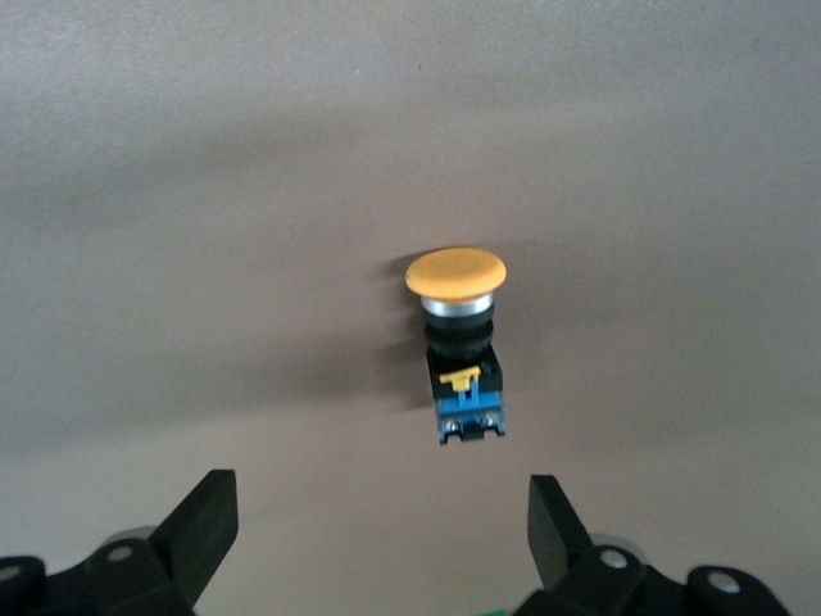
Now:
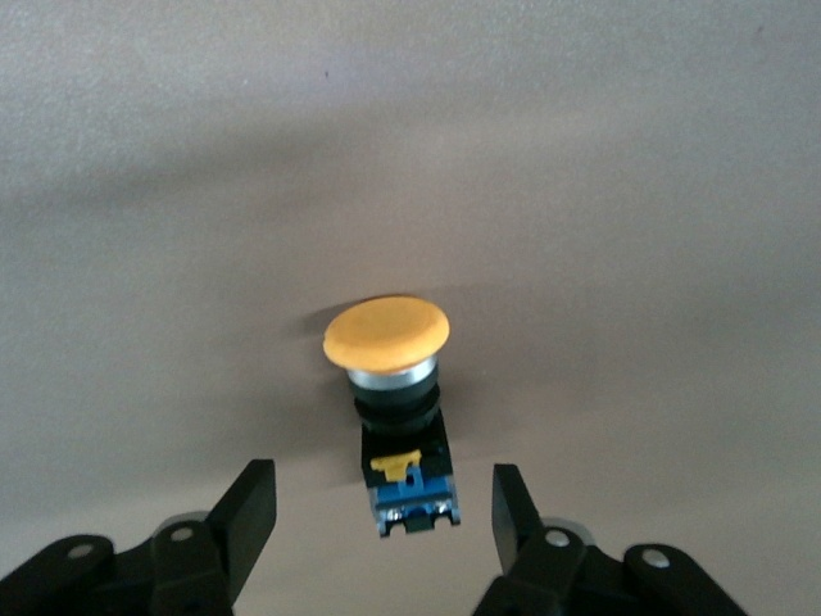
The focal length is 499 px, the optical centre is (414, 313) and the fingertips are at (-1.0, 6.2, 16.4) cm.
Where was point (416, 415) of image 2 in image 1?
[477, 339]
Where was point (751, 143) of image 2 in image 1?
[748, 130]
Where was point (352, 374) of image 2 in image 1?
[427, 304]
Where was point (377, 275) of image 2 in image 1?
[446, 229]
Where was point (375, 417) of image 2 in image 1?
[443, 341]
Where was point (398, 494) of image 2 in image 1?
[458, 406]
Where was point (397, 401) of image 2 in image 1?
[463, 326]
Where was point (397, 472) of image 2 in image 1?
[462, 382]
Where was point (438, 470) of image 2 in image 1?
[491, 385]
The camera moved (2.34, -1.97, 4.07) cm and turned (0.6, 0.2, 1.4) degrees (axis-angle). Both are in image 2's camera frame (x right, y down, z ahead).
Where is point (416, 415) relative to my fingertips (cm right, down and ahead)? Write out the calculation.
In image 1: (477, 339)
Lens distortion: small
With the camera's turn undone = (477, 339) rotated by (-0.6, -0.2, -1.4) degrees = (476, 343)
Disparity in y = 343 - 415 = -72 px
Pixels from centre = 343 - 313 = 30 px
Depth = (focal length * move down - pixels from centre * move ahead) / disparity = (499 * (-1.97) - 30 * 4.07) / (-72) = (-983.03 - 122.1) / (-72) = -1105.13 / (-72) = 15.3 cm
Right of the camera = (x - centre x) * depth / focal length = (416 - 414) * 15.3 / 499 = 0.1 cm
Down from the camera = (y - centre y) * depth / focal length = (415 - 313) * 15.3 / 499 = 3.1 cm
Offset = (right, down, depth) - fingertips = (0.1, 3.1, 15.3) - (-1.0, 6.2, 16.4) = (1.1, -3.1, -1.1) cm
Is that point where the fingertips would close? no
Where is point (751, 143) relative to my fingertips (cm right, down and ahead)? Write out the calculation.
In image 1: (748, 130)
Lens distortion: small
With the camera's turn undone = (748, 130) rotated by (-0.6, -0.2, -1.4) degrees = (740, 128)
Disparity in y = 128 - 143 = -15 px
Pixels from centre = 128 - 313 = -185 px
Depth = (focal length * move down - pixels from centre * move ahead) / disparity = (499 * (-1.97) - (-185) * 4.07) / (-15) = (-983.03 - (-752.95)) / (-15) = -230.08 / (-15) = 15.3 cm
Right of the camera ~ 10.5 cm
Down from the camera ~ -5.3 cm
Offset = (right, down, depth) - fingertips = (10.5, -5.3, 15.3) - (-1.0, 6.2, 16.4) = (11.5, -11.5, -1.1) cm
Is that point where the fingertips would close? no
